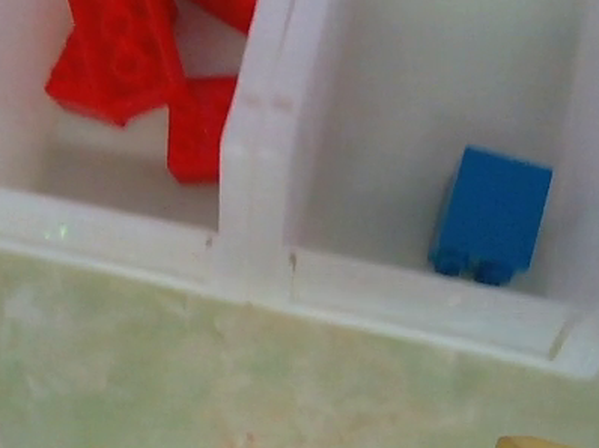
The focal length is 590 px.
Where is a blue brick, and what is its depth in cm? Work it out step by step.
Position in the image: (494, 215)
Edge pixels: (443, 205), (538, 233)
Apparent size = sqrt((538 - 443)^2 + (233 - 205)^2) = 99 px
Actual size ≈ 3.4 cm
Distance from the camera = focal length * actual size / apparent size = 590 * 3.4 / 99 = 20.3 cm
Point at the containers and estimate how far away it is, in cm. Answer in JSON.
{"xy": [256, 257], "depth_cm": 19.7}
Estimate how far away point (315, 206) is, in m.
0.24
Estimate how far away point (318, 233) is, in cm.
24.1
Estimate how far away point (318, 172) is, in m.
0.24
